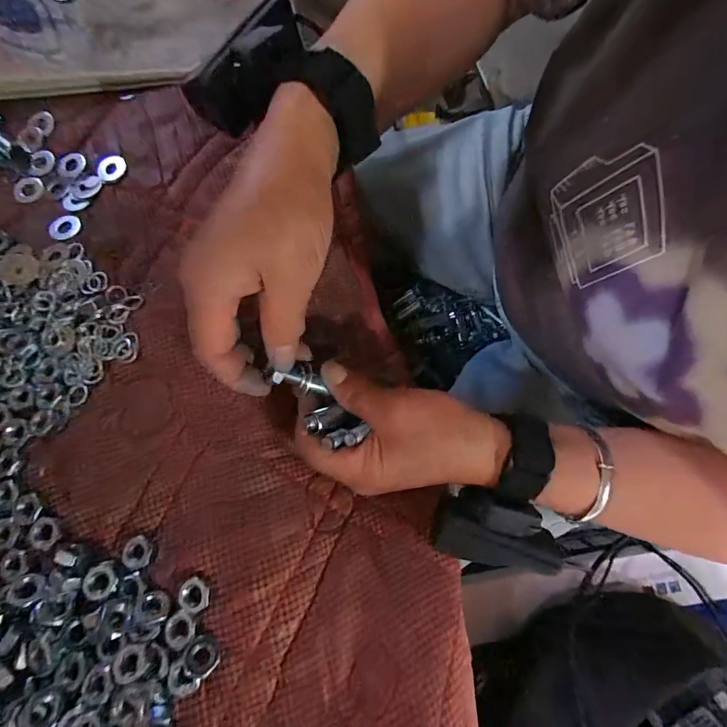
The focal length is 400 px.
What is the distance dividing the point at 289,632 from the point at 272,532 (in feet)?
0.165

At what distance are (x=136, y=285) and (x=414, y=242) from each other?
251 mm

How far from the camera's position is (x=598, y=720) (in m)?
0.364

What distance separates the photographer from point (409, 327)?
0.435m

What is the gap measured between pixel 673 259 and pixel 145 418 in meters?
0.301

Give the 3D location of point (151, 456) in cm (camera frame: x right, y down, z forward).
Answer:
(-12.5, 5.5, 23.9)

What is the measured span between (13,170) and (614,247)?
0.409 m

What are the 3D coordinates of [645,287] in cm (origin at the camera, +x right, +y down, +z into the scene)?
(14.8, -4.0, 21.2)

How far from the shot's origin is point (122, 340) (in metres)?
0.257

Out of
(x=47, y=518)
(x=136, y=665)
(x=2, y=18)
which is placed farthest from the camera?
(x=2, y=18)

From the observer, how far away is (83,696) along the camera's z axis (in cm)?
19.4

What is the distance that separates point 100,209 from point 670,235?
35.6cm

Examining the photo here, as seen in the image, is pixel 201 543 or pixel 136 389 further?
pixel 136 389

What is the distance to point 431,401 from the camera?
23.1 cm

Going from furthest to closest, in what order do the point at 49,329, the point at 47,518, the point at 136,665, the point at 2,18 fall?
the point at 2,18, the point at 49,329, the point at 47,518, the point at 136,665

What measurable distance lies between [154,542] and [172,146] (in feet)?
0.882

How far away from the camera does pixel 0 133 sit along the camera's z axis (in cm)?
30.1

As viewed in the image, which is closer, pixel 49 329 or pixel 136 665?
pixel 136 665

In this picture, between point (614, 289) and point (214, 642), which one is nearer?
point (214, 642)

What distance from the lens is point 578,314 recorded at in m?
0.248

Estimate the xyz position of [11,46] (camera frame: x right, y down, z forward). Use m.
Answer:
(-0.267, -0.240, 0.307)

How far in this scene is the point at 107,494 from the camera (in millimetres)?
231

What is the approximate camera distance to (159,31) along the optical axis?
328 millimetres
